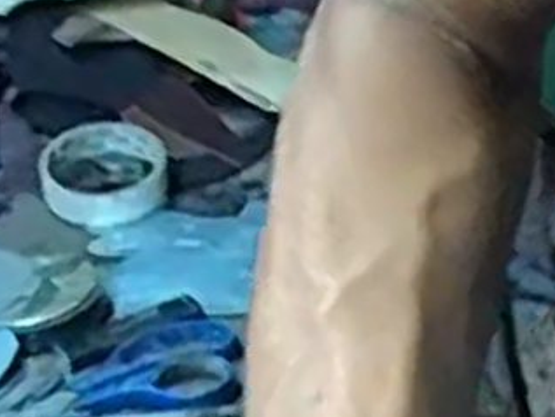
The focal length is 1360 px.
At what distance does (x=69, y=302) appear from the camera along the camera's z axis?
0.74 metres

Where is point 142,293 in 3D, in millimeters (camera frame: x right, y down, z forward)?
(-77, 48, 772)

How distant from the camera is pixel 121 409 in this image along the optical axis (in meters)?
0.67

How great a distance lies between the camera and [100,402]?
677mm

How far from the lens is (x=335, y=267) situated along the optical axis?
361mm

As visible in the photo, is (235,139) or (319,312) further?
(235,139)

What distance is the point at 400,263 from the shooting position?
360mm

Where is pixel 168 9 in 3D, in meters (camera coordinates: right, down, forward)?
(-0.089, -0.163, 1.110)

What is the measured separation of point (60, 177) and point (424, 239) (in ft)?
1.88

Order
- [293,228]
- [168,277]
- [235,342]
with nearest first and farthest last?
1. [293,228]
2. [235,342]
3. [168,277]

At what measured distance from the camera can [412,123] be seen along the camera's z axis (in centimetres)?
37.7

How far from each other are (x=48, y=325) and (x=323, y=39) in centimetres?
37.3

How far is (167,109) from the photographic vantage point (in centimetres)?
101.6

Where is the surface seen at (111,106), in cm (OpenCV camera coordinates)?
(-12.4, -7.6, 100.9)

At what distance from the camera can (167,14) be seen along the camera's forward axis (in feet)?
3.62

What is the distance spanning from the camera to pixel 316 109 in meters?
0.39

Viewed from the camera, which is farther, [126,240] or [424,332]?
[126,240]

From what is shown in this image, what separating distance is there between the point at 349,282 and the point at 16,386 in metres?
0.38

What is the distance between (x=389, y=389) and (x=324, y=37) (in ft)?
0.37

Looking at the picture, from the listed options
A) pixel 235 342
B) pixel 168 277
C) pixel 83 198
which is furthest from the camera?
pixel 83 198

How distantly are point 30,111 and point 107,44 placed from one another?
0.09 m

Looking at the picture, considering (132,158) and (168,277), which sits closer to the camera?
(168,277)

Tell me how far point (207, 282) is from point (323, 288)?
1.384 feet
